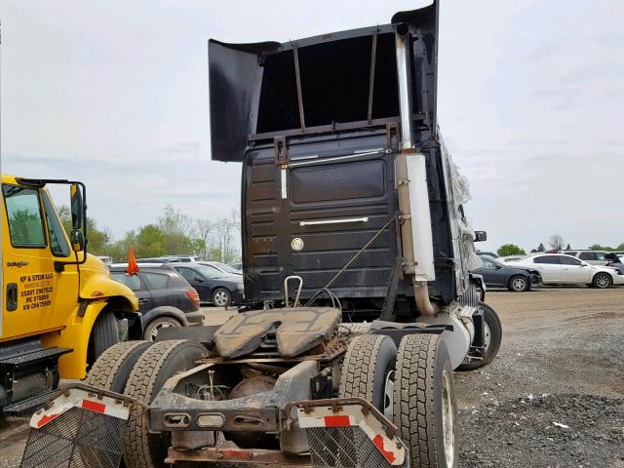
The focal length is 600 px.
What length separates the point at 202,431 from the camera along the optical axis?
3195 mm

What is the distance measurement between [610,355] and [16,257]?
7.86 meters

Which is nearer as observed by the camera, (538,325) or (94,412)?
(94,412)

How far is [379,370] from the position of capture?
139 inches

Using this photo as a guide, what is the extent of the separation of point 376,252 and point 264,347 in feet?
6.92

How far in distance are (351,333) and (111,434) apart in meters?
1.88

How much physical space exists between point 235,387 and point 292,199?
260 cm

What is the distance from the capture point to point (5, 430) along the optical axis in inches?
234

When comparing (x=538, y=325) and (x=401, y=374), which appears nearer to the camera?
(x=401, y=374)

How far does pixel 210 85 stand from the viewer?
6.25 metres

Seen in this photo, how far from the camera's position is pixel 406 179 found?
17.4 ft

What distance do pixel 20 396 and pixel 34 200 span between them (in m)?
1.94

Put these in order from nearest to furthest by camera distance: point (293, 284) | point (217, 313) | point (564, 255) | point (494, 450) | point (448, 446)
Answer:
point (448, 446) → point (494, 450) → point (293, 284) → point (217, 313) → point (564, 255)

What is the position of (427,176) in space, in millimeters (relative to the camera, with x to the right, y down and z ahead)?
(1158, -572, 5984)

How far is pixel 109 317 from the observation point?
270 inches

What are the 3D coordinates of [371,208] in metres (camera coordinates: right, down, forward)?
(0.58, -0.25, 5.80)

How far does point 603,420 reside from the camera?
5270 millimetres

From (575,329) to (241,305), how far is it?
26.6 ft

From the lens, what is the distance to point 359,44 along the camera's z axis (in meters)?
6.17

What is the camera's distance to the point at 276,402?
3104 millimetres

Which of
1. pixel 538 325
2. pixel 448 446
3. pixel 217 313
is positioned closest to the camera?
pixel 448 446

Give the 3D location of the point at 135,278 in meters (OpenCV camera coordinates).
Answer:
(-3.28, 0.82, 11.07)

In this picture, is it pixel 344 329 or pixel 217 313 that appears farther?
pixel 217 313
